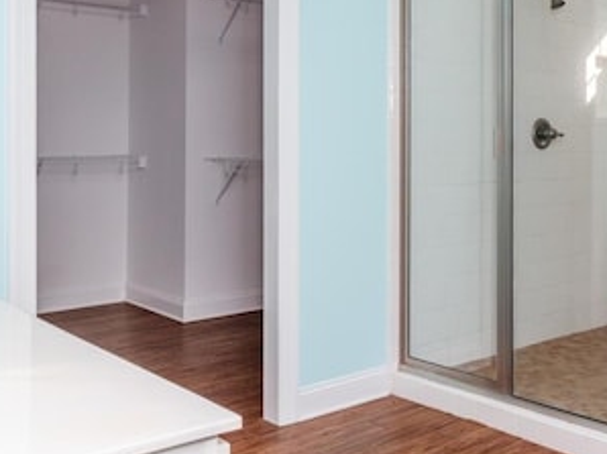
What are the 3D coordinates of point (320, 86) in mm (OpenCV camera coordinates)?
(72, -567, 3177)

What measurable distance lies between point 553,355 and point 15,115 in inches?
87.8

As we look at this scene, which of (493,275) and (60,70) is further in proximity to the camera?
(60,70)

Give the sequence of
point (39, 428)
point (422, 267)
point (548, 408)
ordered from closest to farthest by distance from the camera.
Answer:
1. point (39, 428)
2. point (548, 408)
3. point (422, 267)

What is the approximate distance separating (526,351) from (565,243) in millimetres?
542

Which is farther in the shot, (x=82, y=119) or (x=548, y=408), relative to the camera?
(x=82, y=119)

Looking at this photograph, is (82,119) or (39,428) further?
(82,119)

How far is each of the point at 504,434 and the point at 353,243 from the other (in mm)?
948

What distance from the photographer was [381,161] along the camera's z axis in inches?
134

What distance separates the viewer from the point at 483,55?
10.7ft

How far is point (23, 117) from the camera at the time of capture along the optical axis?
2.45m

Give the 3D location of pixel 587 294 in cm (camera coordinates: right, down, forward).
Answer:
(123, 29, 342)

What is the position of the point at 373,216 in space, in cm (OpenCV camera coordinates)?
(30, -5, 341)

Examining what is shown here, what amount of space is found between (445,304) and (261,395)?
875mm

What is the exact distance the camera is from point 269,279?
10.4 ft

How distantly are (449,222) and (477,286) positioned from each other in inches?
11.7

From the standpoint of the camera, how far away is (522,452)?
9.29 ft

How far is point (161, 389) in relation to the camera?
45.2 inches

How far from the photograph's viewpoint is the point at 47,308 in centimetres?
511

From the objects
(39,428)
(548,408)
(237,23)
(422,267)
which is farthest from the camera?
(237,23)

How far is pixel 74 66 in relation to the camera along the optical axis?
16.8ft

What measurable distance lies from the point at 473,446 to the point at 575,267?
1.00 m

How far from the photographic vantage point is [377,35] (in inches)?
131
